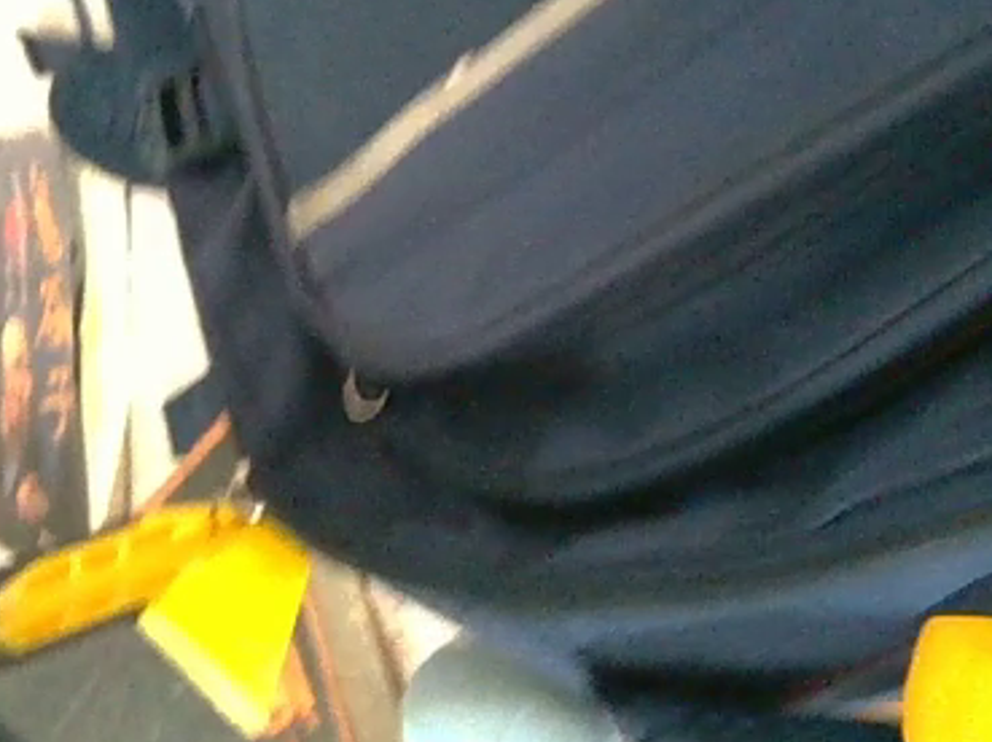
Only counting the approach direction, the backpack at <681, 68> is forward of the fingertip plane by 11.8 centimetres.
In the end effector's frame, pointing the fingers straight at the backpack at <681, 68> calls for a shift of 4.8 centimetres to the right and 2.4 centimetres up.
